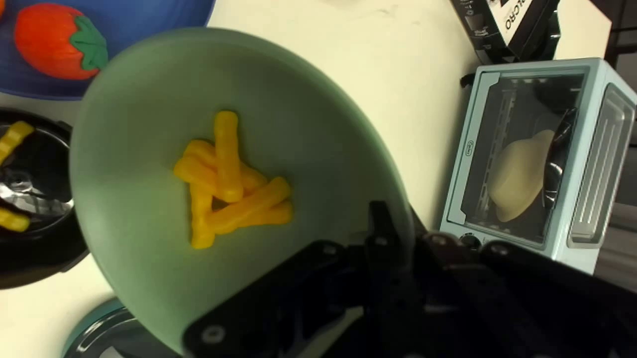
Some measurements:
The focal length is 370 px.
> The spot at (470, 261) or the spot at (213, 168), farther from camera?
the spot at (213, 168)
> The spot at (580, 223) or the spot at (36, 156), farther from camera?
the spot at (580, 223)
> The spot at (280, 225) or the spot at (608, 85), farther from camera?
the spot at (608, 85)
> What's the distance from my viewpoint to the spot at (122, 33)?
31.0 centimeters
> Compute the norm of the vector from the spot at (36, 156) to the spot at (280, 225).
21.0 centimeters
